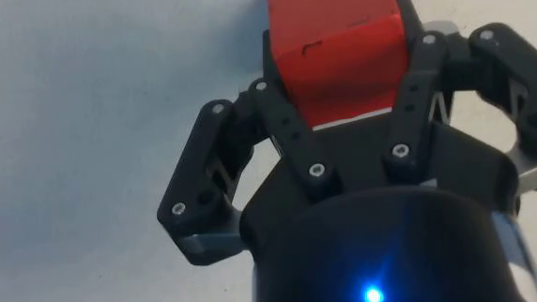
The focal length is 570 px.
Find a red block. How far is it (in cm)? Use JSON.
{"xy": [337, 36], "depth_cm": 21.6}
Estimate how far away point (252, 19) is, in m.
0.267
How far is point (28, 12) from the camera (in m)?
0.256
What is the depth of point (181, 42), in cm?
27.2
